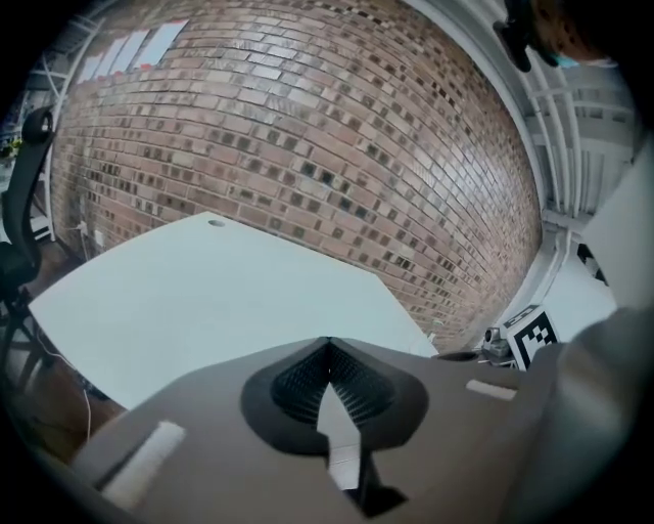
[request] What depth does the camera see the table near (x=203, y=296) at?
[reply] 8.2 inches
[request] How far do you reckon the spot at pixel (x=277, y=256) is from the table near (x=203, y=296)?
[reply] 10.4 inches
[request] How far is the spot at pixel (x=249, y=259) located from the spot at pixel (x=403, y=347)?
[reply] 17.3 inches
